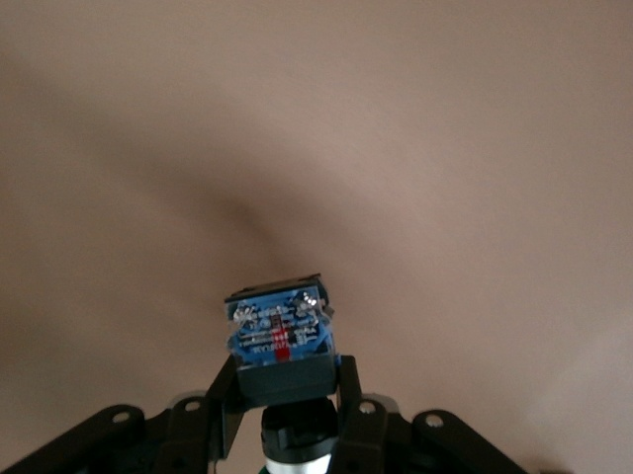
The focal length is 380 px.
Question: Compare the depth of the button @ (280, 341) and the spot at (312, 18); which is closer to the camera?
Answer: The button @ (280, 341).

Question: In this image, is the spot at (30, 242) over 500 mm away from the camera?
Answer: No.

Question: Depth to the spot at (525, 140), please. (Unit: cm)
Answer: 27.2 cm.

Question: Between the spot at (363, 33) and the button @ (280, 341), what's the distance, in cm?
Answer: 21.8 cm.

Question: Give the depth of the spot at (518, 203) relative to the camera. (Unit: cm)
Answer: 28.1 cm.

